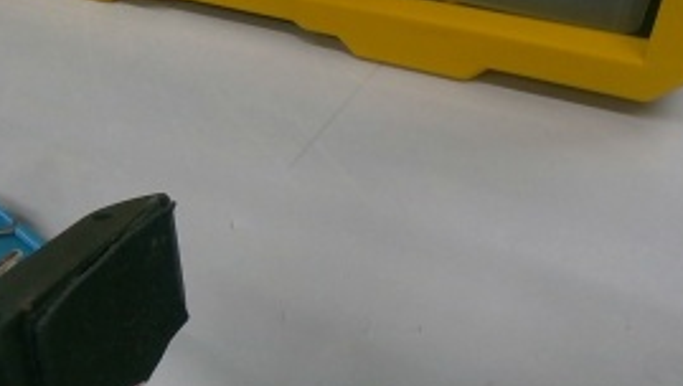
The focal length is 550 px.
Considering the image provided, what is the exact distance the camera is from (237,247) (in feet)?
0.559

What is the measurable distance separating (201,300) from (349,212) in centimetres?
5.1

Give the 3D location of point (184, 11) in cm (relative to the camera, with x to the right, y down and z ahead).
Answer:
(-7.6, -8.8, 27.9)

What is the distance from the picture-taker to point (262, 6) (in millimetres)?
246

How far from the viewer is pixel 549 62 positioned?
0.629 ft

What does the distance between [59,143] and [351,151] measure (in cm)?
10.9

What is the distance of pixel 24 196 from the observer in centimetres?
19.6

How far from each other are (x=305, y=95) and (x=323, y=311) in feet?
0.328

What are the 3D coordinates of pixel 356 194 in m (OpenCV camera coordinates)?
(0.005, 0.000, 0.180)

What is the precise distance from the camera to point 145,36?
26.5 cm

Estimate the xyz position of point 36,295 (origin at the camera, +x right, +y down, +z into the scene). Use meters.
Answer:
(-0.034, 0.011, 0.065)

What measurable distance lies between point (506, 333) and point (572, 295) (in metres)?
0.023

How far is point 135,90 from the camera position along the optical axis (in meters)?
0.235

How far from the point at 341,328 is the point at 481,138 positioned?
8.8 centimetres

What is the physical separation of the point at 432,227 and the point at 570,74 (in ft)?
0.262

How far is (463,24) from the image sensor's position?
0.201 meters

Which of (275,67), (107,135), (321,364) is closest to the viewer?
(321,364)

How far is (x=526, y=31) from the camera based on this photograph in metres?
0.193

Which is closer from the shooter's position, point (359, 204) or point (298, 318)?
point (298, 318)

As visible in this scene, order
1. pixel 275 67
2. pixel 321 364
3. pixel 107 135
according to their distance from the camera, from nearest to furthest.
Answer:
1. pixel 321 364
2. pixel 107 135
3. pixel 275 67

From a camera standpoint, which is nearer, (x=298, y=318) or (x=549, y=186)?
(x=298, y=318)

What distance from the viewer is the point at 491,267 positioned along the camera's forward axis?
6.06 inches

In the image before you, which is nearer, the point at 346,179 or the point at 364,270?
the point at 364,270
